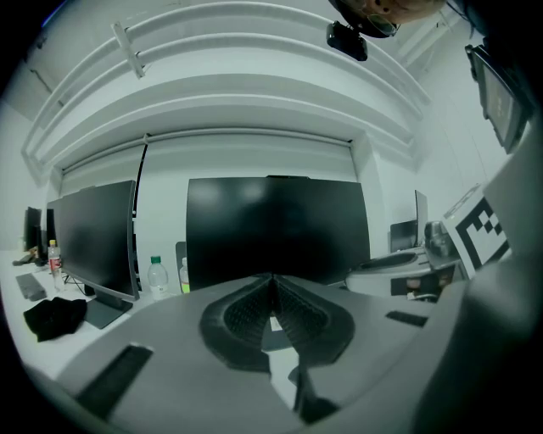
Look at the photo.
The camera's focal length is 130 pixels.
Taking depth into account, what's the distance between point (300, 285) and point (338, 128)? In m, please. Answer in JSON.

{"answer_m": 1.168}

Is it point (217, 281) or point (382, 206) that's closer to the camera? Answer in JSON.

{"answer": "point (217, 281)"}

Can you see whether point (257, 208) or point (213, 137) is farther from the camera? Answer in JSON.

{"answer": "point (213, 137)"}

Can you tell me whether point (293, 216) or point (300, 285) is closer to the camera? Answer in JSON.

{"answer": "point (300, 285)"}

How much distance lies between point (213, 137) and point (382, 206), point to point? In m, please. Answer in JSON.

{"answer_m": 1.310}

